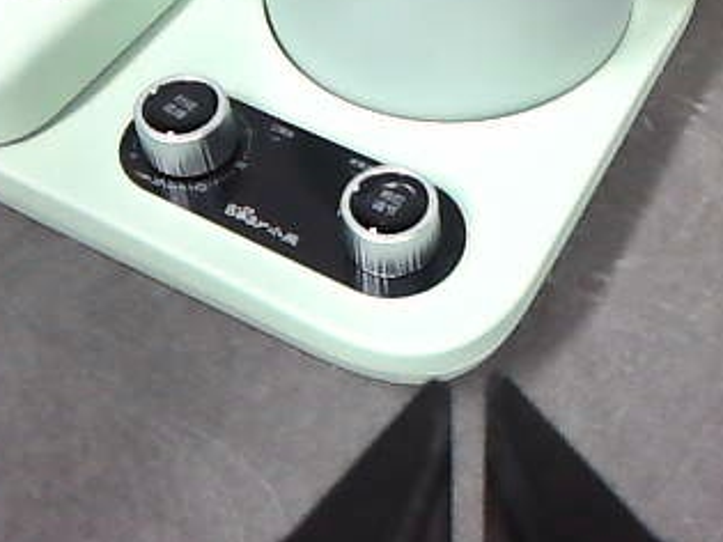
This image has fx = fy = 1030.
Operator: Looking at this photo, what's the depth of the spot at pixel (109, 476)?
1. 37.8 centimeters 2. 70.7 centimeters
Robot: 1
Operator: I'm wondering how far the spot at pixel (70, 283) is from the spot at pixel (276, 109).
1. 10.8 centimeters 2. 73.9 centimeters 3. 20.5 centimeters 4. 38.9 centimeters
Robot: 1
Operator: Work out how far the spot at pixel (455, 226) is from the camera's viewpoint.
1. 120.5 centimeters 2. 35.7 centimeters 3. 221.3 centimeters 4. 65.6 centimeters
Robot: 2
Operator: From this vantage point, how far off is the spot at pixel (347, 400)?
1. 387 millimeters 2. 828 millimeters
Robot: 1
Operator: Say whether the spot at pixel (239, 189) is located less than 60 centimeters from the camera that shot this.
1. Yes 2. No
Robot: 1
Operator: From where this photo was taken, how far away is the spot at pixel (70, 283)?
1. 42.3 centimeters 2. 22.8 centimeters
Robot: 1
